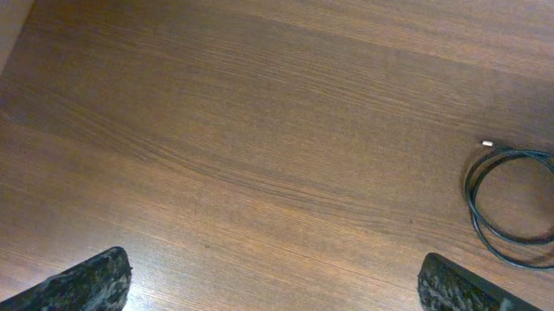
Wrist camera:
**Give me the range from the camera to the surface at [462, 99]. Give it in millimetres. Roughly is fine. Reply in plain English.**
Its depth is about 436 mm.

**Give me the depth of the surface at [228, 219]. Give it in millimetres. Roughly is fine. Reply in plain English.**
It's about 435 mm away.

**The surface at [521, 83] is how far from the camera in millimetres? Roughly is fine. Reply in plain English.**
It's about 432 mm away.

**If you measured from the camera, would the surface at [80, 32] or the surface at [314, 225] be closer? Reply in plain English.**
The surface at [314, 225] is nearer the lens.

**Could you estimate how far the surface at [343, 306] is from the camera in millimetres? Roughly is fine. Reply in plain English.**
It's 398 mm away.

**Can you estimate how far the surface at [343, 306] is from the surface at [521, 83] in millimetres? Roughly is fine. Reply in plain English.**
roughly 410 mm

**How much distance separates the camera from the surface at [46, 138] in millimetres? Roughly is fine. Reply in plain English.**
About 487 mm from the camera.

